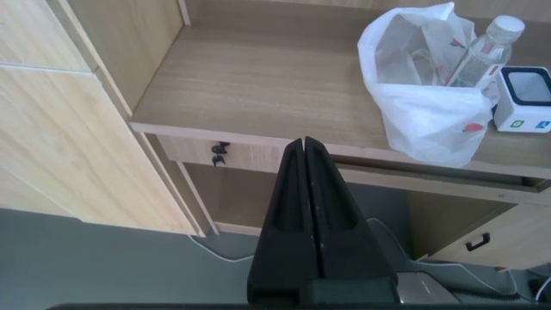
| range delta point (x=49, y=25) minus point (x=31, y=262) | -0.661 meters |
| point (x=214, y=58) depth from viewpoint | 0.628 meters |
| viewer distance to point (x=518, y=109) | 0.482 meters |
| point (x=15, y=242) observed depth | 1.073 meters |
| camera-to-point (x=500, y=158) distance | 0.488 meters |
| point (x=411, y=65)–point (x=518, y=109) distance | 0.202 meters |
